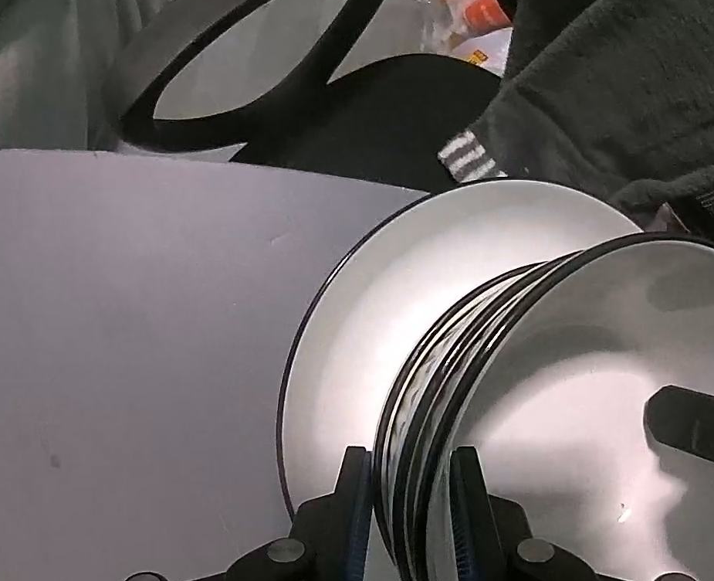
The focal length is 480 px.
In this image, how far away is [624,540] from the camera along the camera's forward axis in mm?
111

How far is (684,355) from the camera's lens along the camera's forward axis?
10.7cm

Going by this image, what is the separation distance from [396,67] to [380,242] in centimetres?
36.8

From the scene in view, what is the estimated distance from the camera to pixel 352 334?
5.75 inches

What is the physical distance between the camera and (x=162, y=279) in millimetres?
182

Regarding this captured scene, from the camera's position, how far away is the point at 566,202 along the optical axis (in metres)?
0.153

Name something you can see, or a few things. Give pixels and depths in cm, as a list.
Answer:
- grey counter (65,358): 17.3 cm
- white plate (351,343): 14.6 cm
- stacked bowls (567,405): 11.9 cm

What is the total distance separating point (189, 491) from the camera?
0.171 metres

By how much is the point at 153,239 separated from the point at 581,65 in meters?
0.368

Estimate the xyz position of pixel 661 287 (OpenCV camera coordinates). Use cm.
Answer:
(7.0, -0.2, 9.3)

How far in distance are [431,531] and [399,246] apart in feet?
0.292

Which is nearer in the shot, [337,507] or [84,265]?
[337,507]

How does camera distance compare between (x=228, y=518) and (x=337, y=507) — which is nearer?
(x=337, y=507)

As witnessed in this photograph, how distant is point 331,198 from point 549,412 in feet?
0.403

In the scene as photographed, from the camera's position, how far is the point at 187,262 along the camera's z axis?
0.184 metres

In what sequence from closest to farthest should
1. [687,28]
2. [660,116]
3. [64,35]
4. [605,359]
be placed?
[605,359]
[687,28]
[660,116]
[64,35]

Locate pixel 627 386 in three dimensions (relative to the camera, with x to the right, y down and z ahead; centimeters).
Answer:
(7.7, 2.7, 11.7)

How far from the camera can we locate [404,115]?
0.435 metres
